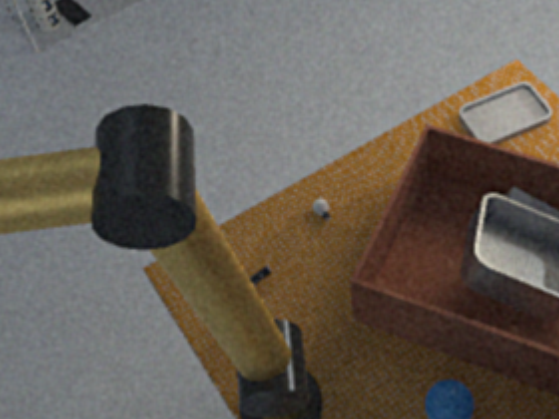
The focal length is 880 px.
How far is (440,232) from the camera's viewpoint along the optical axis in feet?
4.517

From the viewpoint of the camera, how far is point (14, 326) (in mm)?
2190

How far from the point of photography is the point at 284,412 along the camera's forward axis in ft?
3.706

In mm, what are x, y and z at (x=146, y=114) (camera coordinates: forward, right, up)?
(764, -112, 81)

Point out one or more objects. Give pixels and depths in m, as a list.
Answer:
- bin (522, 254): 1.263 m
- tray (506, 114): 1.493 m

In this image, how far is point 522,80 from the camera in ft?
5.037

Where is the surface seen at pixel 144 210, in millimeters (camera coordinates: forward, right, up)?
(738, -109, 0)

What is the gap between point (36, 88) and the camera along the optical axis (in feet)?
8.601

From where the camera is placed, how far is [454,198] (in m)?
1.409

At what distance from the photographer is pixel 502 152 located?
4.307ft

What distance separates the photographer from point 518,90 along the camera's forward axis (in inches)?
59.83
